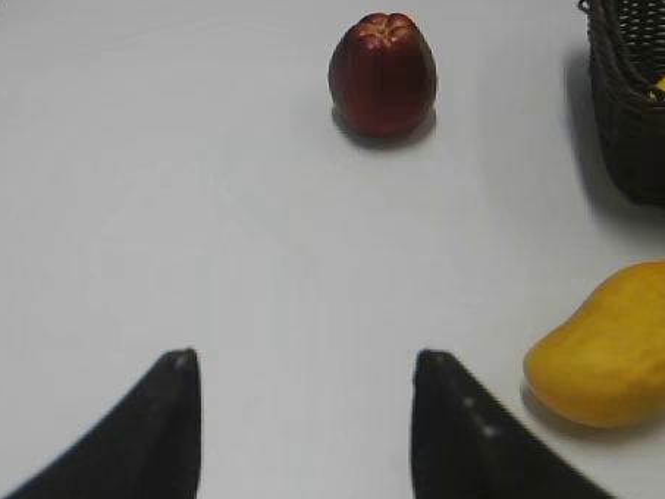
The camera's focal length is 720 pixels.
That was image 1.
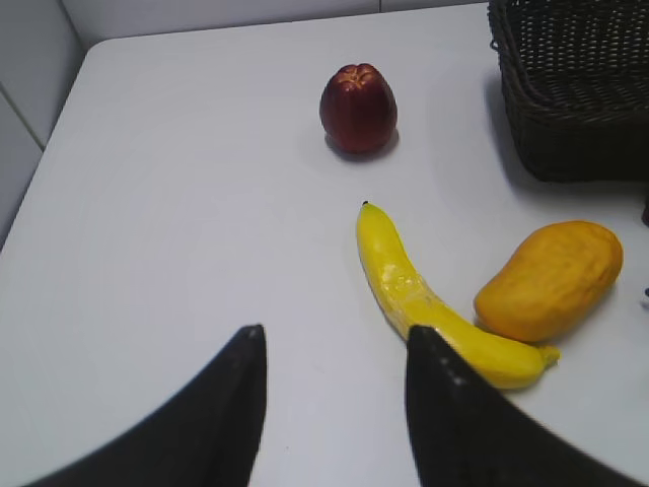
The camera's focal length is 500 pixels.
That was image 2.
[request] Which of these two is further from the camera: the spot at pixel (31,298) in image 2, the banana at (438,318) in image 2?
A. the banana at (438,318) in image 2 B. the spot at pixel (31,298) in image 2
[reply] B
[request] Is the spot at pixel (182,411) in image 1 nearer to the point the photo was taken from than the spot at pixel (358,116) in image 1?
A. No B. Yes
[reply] B
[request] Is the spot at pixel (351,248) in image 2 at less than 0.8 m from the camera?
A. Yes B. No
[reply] A
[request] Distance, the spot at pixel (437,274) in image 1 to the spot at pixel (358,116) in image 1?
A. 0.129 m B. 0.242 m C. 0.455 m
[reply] A
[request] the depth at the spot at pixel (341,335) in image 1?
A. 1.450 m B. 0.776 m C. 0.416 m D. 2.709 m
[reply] C
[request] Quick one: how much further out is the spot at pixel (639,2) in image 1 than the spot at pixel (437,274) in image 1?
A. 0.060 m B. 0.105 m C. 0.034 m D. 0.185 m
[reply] B
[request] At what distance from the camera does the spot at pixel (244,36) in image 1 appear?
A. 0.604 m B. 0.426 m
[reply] A
